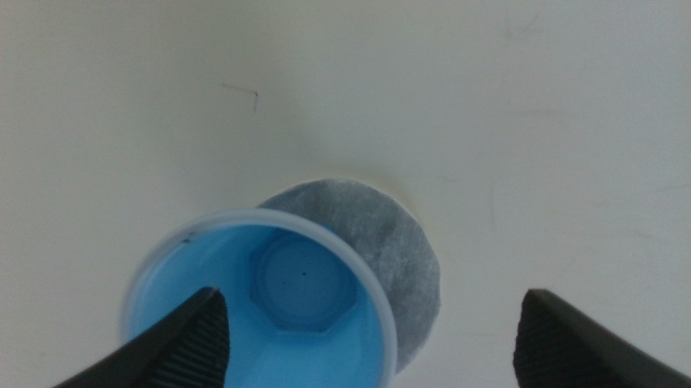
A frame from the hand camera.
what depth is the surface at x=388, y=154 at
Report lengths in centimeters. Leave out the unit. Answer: 21.2
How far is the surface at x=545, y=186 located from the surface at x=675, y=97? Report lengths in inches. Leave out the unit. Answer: 2.5
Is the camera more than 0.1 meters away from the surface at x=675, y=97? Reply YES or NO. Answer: YES
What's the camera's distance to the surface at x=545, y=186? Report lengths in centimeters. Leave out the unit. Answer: 20.7
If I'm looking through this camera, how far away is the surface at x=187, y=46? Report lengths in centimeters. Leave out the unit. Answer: 21.3
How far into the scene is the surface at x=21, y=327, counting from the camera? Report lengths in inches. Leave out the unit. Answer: 8.8
